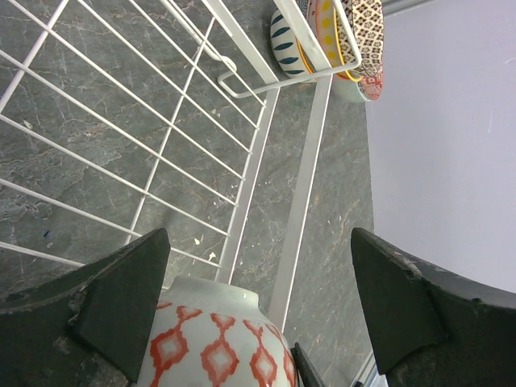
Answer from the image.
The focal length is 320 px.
What left-right shift would put the TCP in line with the bowl @ [364, 14]? [m]
right by 0.129m
Looking at this photo, what's the depth of the bowl @ [364, 14]? [m]
roughly 0.380m
